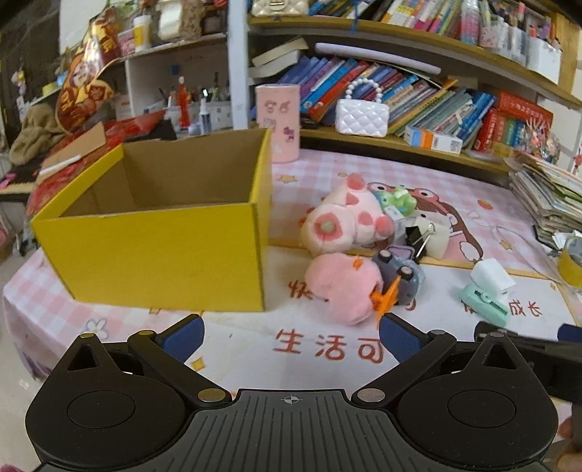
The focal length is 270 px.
Q1. What is the distance between the camera and the spot at (366, 45)?
Options: 526 mm | 1907 mm | 276 mm | 1002 mm
A1. 526 mm

Q2. What is the distance between the camera and the spot at (404, 134)?
Options: 612 mm | 909 mm
A2. 612 mm

Q3. What is the distance between the camera and the spot at (290, 68)?
Options: 579 mm | 299 mm
A3. 579 mm

Q4. What is the distance between the camera and the spot at (458, 257)?
Options: 173 mm | 593 mm | 321 mm
A4. 321 mm

Q5. What is the distance between the camera and the spot at (84, 183)?
Options: 260 mm | 133 mm
A5. 260 mm

Q6. What is the distance between the camera and the spot at (510, 152)?
Options: 301 mm | 1144 mm | 587 mm
A6. 587 mm

Q7. What distance separates the spot at (510, 152) from the spot at (458, 257)?
Options: 593 mm | 321 mm
A7. 593 mm

Q8. What's the camera's distance to the spot at (398, 77)?
Options: 277 mm | 997 mm | 525 mm
A8. 525 mm

